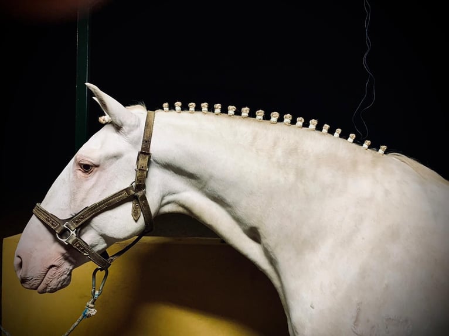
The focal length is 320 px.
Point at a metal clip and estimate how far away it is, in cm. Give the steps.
Pixel: (101, 285)
Endpoints: (92, 302), (102, 268)
Size in the image = √((102 − 92)² + (302 − 268)²) = 35 px
True size ≈ 9.9 cm
Depth = focal length × true size ÷ size in the image = 320 × 9.9 ÷ 35 = 90.5 cm
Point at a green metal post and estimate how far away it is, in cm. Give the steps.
Pixel: (82, 78)
Endpoints: (77, 150), (83, 9)
Size in the image = √((83 − 77)² + (150 − 9)²) = 141 px
True size ≈ 53.7 cm
Depth = focal length × true size ÷ size in the image = 320 × 53.7 ÷ 141 = 121.9 cm
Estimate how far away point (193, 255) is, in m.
1.106
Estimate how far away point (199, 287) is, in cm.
109.0
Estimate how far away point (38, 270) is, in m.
0.810
